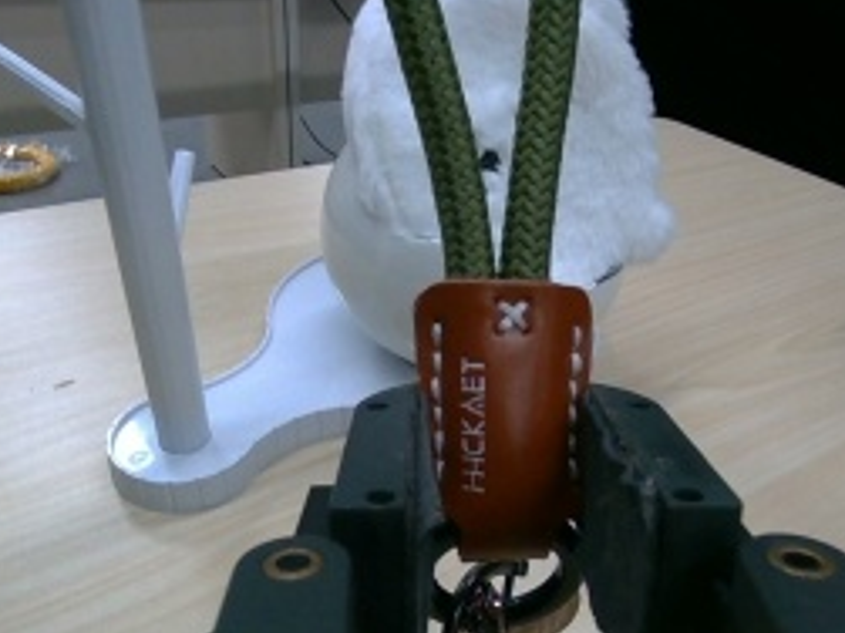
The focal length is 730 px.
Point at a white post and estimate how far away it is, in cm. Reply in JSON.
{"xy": [153, 318], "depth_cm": 24.4}
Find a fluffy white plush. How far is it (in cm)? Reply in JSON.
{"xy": [614, 217], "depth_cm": 30.1}
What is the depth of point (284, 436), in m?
0.299
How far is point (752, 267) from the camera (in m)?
0.478
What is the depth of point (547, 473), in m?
0.095
